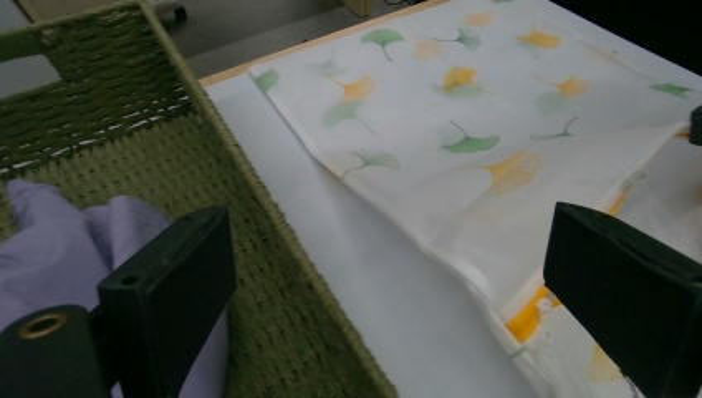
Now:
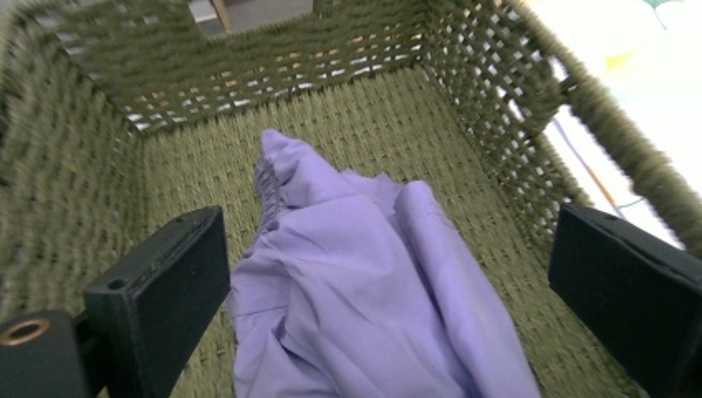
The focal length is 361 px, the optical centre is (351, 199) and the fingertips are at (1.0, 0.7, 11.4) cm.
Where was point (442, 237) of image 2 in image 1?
[129, 233]
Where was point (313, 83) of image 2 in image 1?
[94, 139]
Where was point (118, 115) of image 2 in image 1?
out of view
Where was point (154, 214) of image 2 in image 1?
out of view
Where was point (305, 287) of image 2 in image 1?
out of view
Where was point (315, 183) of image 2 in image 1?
[36, 214]
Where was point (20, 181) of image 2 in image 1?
out of view
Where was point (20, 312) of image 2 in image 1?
out of view
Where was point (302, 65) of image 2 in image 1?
[73, 125]
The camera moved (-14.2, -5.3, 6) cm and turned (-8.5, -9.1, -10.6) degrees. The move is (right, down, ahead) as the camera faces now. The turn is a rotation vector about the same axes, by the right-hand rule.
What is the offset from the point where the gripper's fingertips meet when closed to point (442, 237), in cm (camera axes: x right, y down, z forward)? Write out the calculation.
Same point in image 1: (129, 233)
Lens distortion: small
With the camera's turn undone = (129, 233) rotated by (8.5, 9.1, 10.6) degrees = (203, 146)
Parallax in x = 203 - 442 = -239 px
Pixels from centre = 203 - 351 = -148 px
Depth = (focal length · move right - pixels from centre · move ahead) / parallax = (361 · (-14.2) - (-148) · 6) / (-239) = (-5126.2 - (-888)) / (-239) = -4238.2 / (-239) = 17.7 cm
Right of the camera = (x - centre x) · depth / focal length = (442 - 351) · 17.7 / 361 = 4.5 cm
Down from the camera = (y - centre y) · depth / focal length = (237 - 199) · 17.7 / 361 = 1.9 cm
From the fingertips = (right, down, depth) - fingertips = (4.5, 1.9, 17.7) - (1.0, 0.7, 11.4) = (3.5, 1.2, 6.3) cm
Would the fingertips close on that exact spot? no
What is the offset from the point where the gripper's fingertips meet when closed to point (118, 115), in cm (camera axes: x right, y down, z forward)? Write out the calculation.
Same point in image 1: out of view, so can't triangulate
Estimated depth ≈ 26.5 cm
Right of the camera ≈ -17.3 cm
Down from the camera ≈ -6.2 cm
From the fingertips = (right, down, depth) - fingertips = (-17.3, -6.2, 26.5) - (1.0, 0.7, 11.4) = (-18.3, -6.9, 15.1) cm
Would the fingertips close on that exact spot? no
